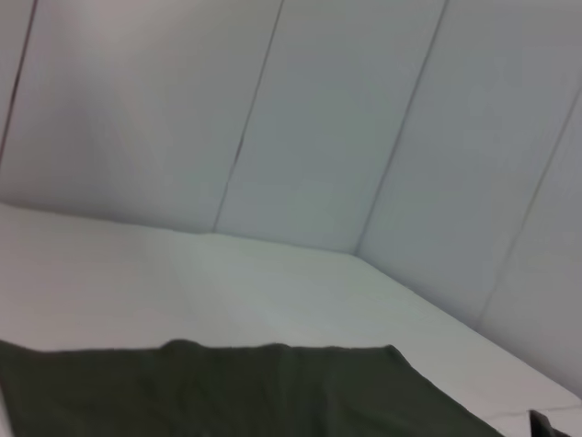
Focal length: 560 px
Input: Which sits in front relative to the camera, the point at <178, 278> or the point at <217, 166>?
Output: Closer: the point at <178, 278>
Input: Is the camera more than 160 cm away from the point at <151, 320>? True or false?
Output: False.
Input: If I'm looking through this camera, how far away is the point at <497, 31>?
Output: Looks like 113.8 cm.
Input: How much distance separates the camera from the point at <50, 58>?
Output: Roughly 84.9 cm.
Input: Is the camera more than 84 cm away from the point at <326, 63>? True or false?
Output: True.
